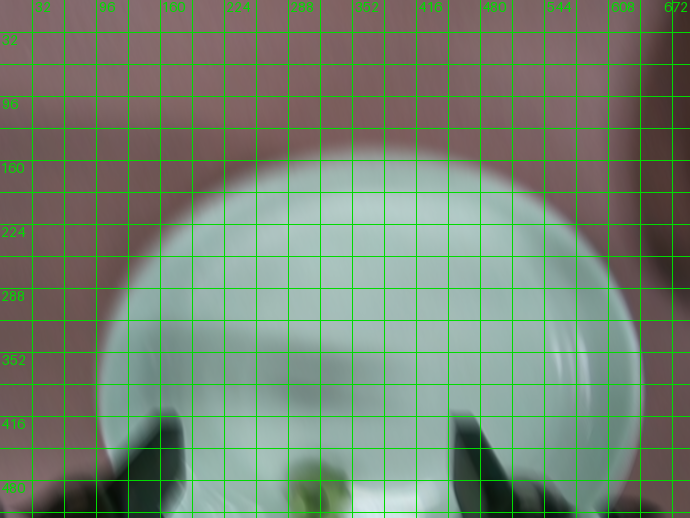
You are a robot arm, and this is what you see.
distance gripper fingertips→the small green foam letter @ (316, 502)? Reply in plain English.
approx 0.060 m

